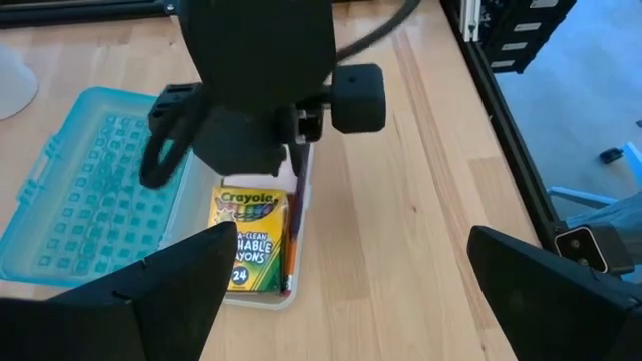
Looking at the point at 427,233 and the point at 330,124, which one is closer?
the point at 427,233

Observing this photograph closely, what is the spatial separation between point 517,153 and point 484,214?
0.092 m

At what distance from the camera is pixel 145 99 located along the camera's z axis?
0.392 m

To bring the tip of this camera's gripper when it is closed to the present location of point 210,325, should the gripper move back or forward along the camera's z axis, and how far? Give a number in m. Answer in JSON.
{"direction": "back", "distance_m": 0.019}

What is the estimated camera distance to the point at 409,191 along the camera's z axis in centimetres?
36.2

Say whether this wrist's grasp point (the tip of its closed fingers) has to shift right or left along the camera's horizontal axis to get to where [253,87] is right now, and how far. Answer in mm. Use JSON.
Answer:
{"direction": "left", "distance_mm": 41}

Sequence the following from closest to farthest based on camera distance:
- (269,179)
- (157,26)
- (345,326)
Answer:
(345,326) → (269,179) → (157,26)

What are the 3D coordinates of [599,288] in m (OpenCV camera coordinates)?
(0.054, 0.020, 0.063)

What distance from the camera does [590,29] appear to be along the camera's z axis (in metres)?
1.627

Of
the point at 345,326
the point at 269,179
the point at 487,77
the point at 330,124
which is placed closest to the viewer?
the point at 345,326

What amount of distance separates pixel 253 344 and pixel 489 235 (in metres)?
0.264

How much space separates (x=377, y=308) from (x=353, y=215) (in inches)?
3.79

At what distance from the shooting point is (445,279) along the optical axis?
1.049 feet

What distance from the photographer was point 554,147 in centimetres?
132.0

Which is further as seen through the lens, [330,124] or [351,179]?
[330,124]

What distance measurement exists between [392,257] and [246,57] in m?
0.254

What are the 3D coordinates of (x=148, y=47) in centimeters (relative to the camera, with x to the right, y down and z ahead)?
(-24.9, -19.5, 45.9)

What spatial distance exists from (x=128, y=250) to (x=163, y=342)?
0.309 meters

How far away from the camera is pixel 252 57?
135mm

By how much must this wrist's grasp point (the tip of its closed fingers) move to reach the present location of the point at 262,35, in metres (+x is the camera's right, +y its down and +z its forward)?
(-0.035, -0.079, 0.020)

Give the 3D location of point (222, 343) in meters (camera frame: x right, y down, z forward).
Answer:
(-0.093, 0.146, 0.295)

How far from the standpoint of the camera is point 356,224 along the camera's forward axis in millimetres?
344

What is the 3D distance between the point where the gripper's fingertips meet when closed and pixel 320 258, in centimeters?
22.6

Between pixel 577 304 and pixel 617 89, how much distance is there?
1937 millimetres

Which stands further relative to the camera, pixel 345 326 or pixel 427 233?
pixel 427 233

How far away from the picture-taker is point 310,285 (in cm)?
31.7

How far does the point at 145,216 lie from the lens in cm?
34.3
